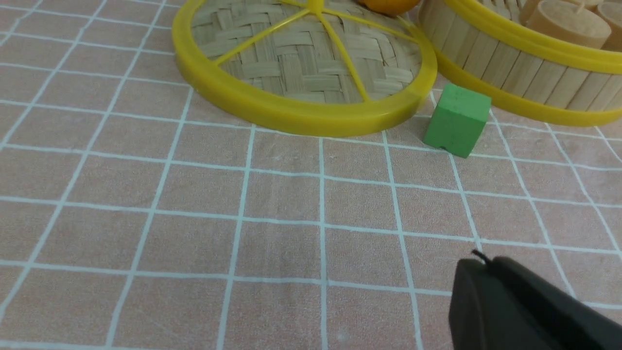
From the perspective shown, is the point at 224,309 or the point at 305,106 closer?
the point at 224,309

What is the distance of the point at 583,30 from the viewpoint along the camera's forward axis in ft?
1.135

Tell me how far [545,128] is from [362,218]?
0.201 metres

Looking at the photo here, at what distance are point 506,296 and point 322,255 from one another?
15.7 cm

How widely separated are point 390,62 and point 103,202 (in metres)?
0.237

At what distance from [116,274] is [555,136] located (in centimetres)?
33.9

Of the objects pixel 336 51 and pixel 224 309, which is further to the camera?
pixel 336 51

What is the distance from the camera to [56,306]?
0.672ft

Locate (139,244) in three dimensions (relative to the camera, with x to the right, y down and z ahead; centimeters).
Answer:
(-9.2, 3.4, 23.4)

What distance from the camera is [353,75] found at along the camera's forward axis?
0.334 metres

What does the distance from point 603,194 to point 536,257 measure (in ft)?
0.319

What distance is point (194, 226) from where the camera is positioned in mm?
247

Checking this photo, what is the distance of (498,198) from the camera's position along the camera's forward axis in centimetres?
30.2

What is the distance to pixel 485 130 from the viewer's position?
352 mm

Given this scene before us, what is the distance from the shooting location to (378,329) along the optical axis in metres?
0.223

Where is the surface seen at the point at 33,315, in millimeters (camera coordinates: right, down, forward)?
(-127, 62, 200)

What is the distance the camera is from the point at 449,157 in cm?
32.3

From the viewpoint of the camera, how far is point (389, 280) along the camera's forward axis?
244 millimetres

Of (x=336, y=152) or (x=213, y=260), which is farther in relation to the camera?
(x=336, y=152)

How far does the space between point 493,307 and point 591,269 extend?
227 mm

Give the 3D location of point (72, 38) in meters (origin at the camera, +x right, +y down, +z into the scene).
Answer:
(-0.190, -0.113, 0.349)
